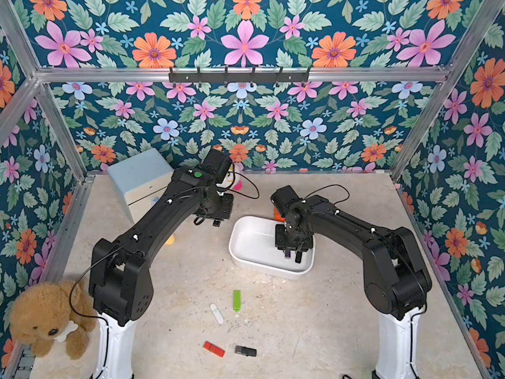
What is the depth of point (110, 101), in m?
1.038
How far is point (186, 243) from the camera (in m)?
1.037
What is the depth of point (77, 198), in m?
1.216
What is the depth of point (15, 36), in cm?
85.4
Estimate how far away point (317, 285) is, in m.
0.956
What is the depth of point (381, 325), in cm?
61.4
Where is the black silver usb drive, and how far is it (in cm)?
(241, 350), 83.3 cm
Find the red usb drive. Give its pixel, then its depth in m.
(217, 350), 0.835 m
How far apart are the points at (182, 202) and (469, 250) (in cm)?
83.0
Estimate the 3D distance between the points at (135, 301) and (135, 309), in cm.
1.8
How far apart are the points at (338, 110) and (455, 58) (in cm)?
32.9
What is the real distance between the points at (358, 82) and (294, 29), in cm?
26.9
